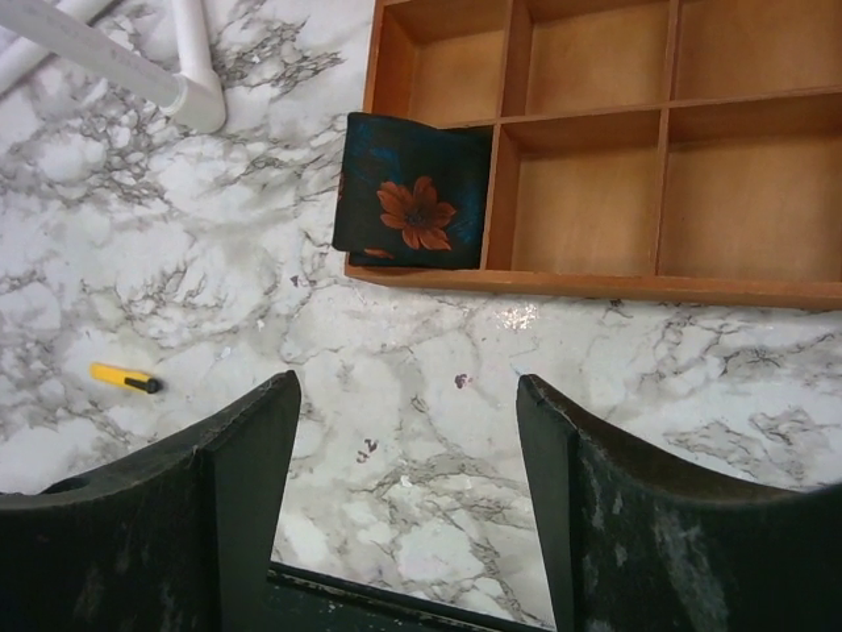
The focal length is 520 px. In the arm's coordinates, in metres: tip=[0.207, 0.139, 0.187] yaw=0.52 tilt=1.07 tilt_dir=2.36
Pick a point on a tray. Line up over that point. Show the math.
Tray: pixel (667, 131)
Where the gripper would land: (545, 388)
Error right in the image ≈ 0.076 m
Error up in the image ≈ 0.126 m
Image right, in the arm's axes = (cos(yaw), sin(yaw)) = (cos(0.52), sin(0.52)) = (0.868, 0.497)
Image up, in the arm's axes = (-sin(yaw), cos(yaw)) = (-0.497, 0.868)
Move = error right × image right + error up × image up = 0.076 × (0.868, 0.497) + 0.126 × (-0.497, 0.868) = (0.003, 0.147) m
Target = tip + move = (0.207, 0.139) + (0.003, 0.147) = (0.210, 0.286) m
Length of the move = √(0.003² + 0.147²) = 0.147 m
Lined up to begin with (within 0.02 m)? 0.147 ≥ 0.02, so no
